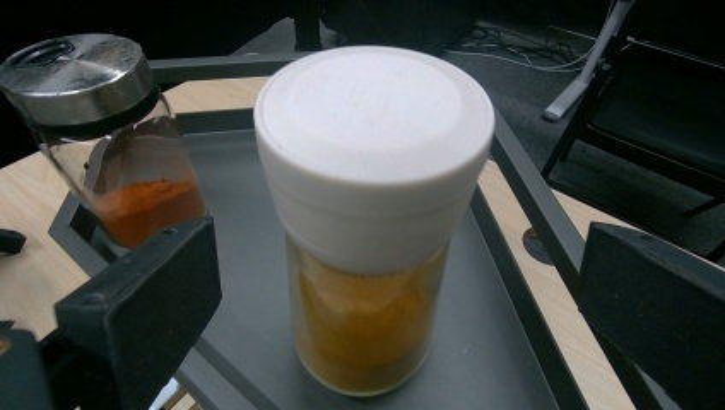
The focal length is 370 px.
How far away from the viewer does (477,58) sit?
2.45 m

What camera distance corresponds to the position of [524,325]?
23.4 centimetres

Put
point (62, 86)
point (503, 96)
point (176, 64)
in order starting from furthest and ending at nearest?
point (503, 96), point (176, 64), point (62, 86)

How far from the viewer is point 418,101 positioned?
0.11 metres

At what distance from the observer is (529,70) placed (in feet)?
7.78

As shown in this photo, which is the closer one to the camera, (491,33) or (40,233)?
(40,233)

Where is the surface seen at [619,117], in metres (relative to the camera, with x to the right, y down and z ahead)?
(0.714, -0.243, 1.021)

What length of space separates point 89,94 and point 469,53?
2.67 meters

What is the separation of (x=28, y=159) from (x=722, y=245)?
176.8 cm

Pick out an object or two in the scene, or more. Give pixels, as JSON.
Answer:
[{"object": "white-capped jar", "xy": [371, 212]}]

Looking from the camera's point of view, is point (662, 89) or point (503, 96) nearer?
point (662, 89)

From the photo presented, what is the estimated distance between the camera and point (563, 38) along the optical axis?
2561mm

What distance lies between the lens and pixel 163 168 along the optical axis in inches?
8.04

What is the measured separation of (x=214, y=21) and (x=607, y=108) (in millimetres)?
1187

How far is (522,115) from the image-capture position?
201.6 centimetres

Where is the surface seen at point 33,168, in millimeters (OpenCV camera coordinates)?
(-374, -41, 419)

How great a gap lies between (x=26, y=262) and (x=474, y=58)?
257.3cm

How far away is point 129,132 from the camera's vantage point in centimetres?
18.0
